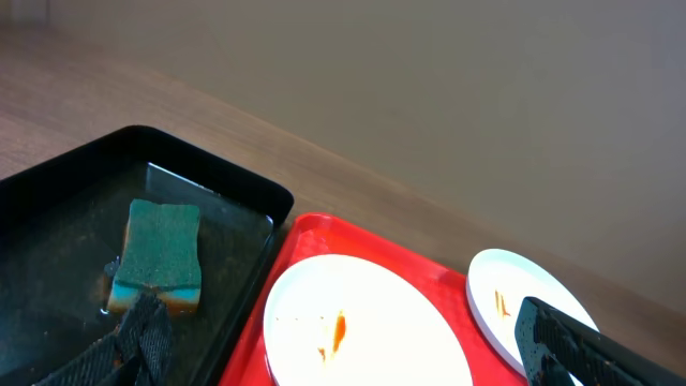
<question>In gripper-forward terms, how far away is the red tray located at (x=323, y=235) from the tips? Roughly is fine.</question>
<answer>11 inches.</answer>
<question>Side offset from my fingertips to the sponge? Roughly is fine.</question>
<answer>Left by 5 inches.</answer>
<question>Distance from the jaw tips to the black tray located at (x=65, y=198) along the approach axis? Roughly is fine.</question>
<answer>7 inches.</answer>
<question>can u tell if the red tray located at (x=323, y=235) is left or right of gripper</question>
<answer>Left.</answer>
<question>does the tool need to go right to center on the black tray located at (x=65, y=198)</question>
<answer>No.</answer>
<question>How much does the wrist need to advance for the fingertips to be even with the sponge? Roughly is fine.</question>
<answer>5 inches.</answer>
